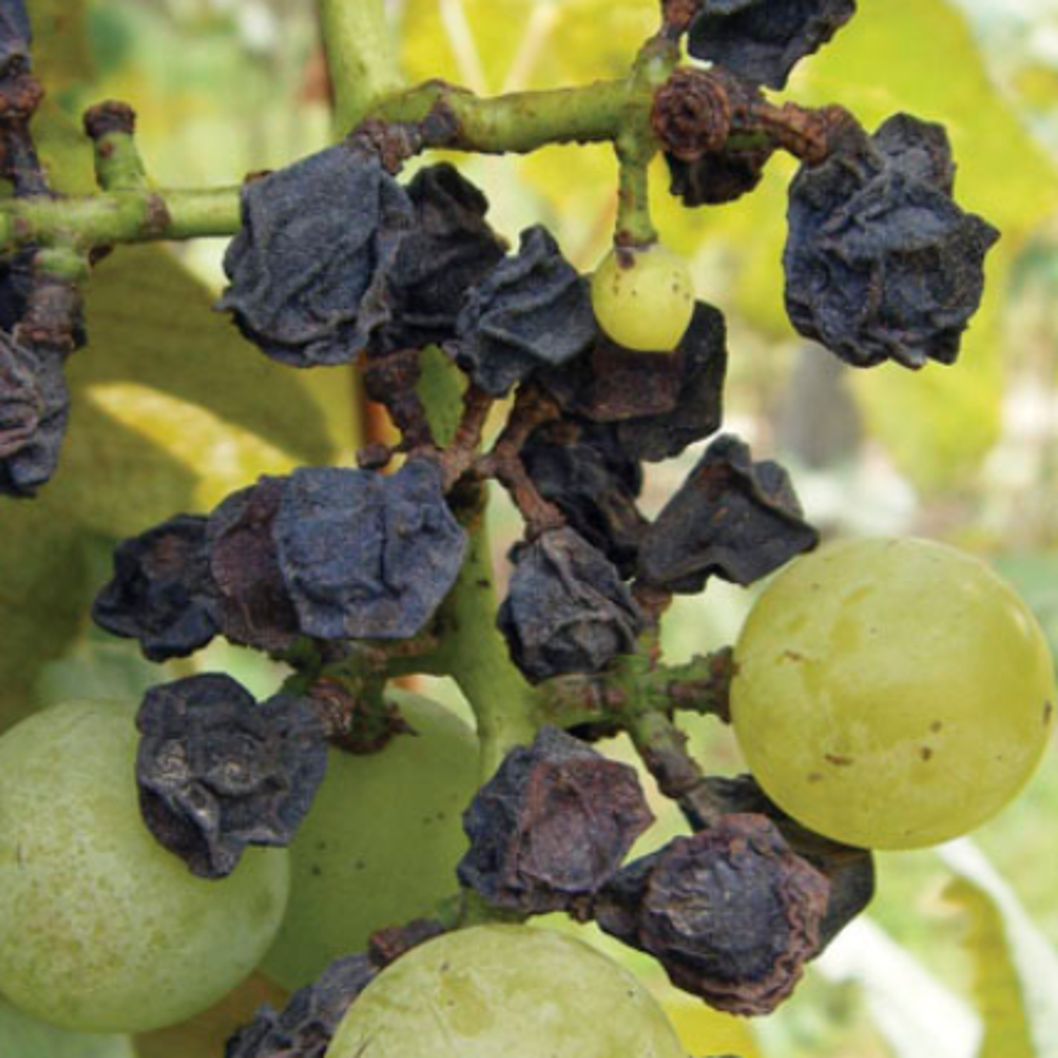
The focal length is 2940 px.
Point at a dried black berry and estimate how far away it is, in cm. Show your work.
Location: (883, 248)
Endpoints: (881, 127), (886, 359)
Span in pixels = √((886 - 881)² + (359 - 127)²) = 232 px
Actual span ≈ 1.1 cm
Depth = focal length × actual span / span in pixels = 2940 × 1.1 / 232 = 13.9 cm
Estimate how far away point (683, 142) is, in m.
0.140
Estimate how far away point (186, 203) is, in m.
0.146
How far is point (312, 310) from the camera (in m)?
0.142
